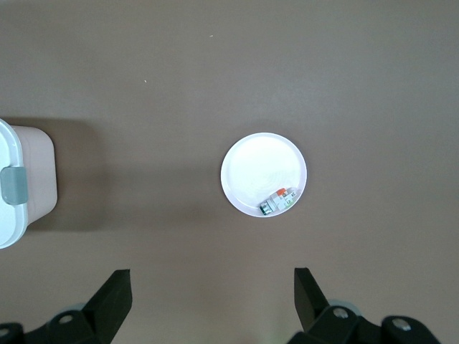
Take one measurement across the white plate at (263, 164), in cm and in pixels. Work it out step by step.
Real size ≈ 18.4 cm
Opposite edges: (221, 174), (306, 174)
Size in the image = 306 − 221 = 85 px
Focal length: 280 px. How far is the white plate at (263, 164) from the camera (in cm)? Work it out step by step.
Distance from the camera = focal length × real size ÷ size in the image = 280 × 18.4 ÷ 85 = 60.6 cm
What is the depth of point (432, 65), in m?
0.569
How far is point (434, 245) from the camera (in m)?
0.630
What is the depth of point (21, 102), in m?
0.600
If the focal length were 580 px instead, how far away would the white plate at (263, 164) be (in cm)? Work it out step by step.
Distance from the camera = focal length × real size ÷ size in the image = 580 × 18.4 ÷ 85 = 125.6 cm
